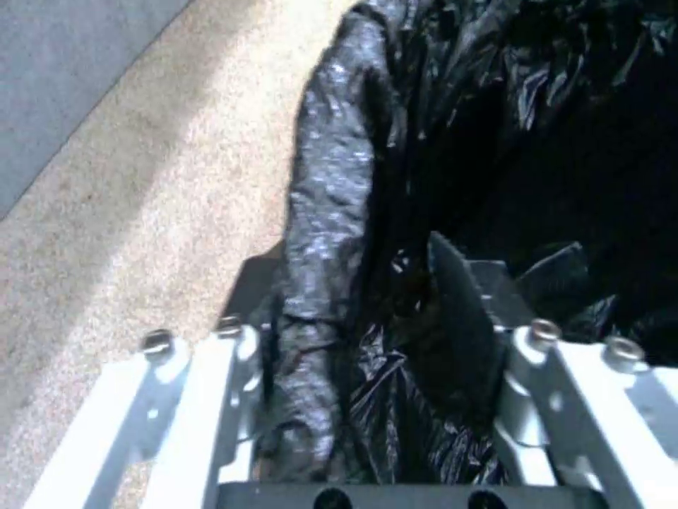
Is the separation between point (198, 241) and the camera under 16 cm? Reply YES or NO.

NO

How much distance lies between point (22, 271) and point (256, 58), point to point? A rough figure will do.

~31 cm

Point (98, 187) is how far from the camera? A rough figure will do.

~37 cm

